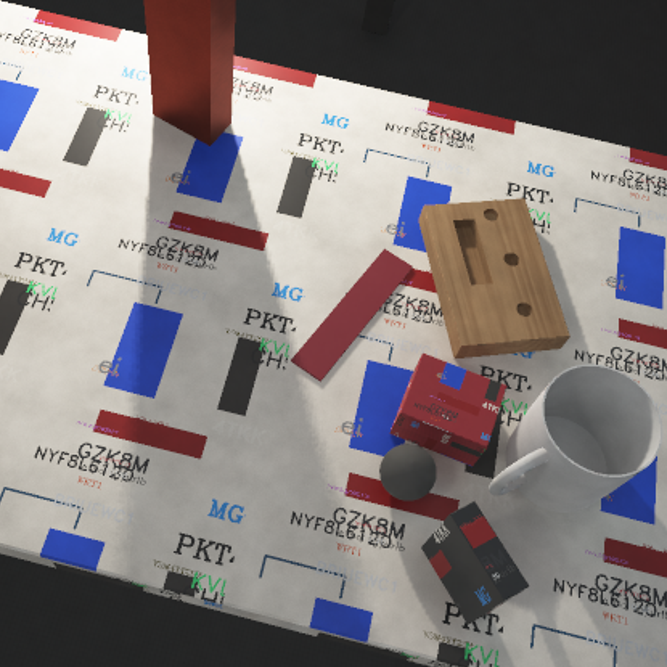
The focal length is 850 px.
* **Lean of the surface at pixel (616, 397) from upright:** 1 degree
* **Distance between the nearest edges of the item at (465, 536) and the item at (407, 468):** 1 in
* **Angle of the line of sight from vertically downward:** 30 degrees
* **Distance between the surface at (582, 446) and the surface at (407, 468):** 6 in
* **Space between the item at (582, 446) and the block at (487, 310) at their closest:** 2 in
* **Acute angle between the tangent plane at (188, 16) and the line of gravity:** 0 degrees
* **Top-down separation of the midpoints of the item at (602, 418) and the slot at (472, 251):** 8 in
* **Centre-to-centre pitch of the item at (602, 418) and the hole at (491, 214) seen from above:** 9 in
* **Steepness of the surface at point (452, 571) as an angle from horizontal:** 90 degrees
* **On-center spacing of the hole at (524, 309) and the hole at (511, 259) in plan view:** 2 in
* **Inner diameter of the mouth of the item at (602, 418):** 3 in
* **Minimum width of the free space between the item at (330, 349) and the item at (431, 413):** 2 in
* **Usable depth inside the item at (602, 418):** 3 in
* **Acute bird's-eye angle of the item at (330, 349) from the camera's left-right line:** 55 degrees
